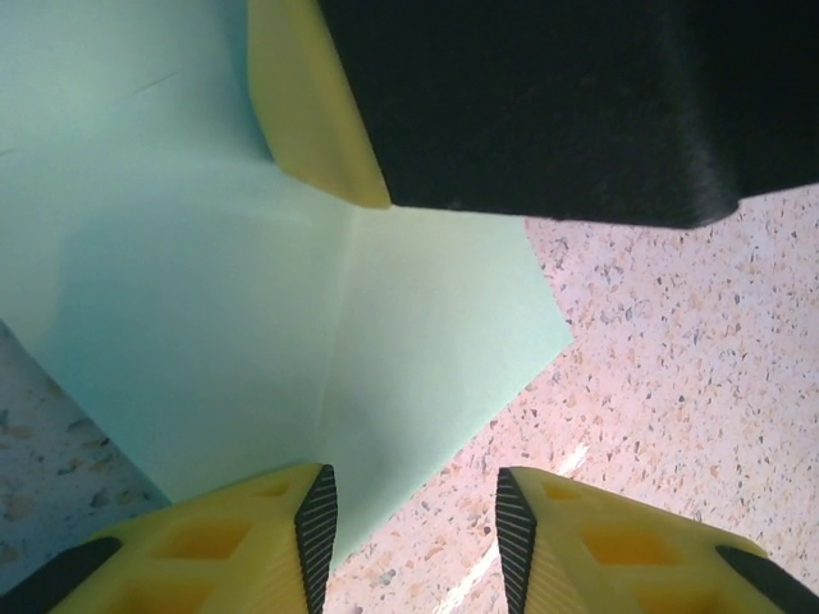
The axial distance from the jaws to the paper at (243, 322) is 1.0 cm.
Relative to where the gripper currently aims, the paper lies 3.1 cm left and 3.0 cm up.
